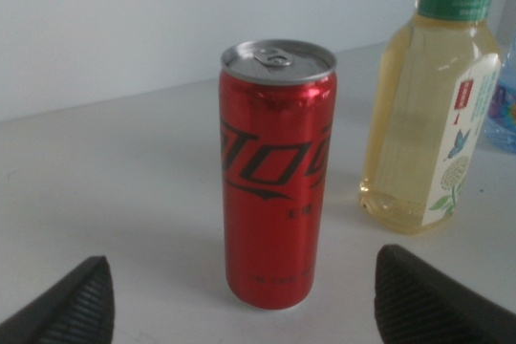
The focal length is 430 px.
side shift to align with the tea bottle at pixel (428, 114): 5 inches to the right
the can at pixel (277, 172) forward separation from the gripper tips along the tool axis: 3 inches
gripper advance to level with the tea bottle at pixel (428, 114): 7 inches
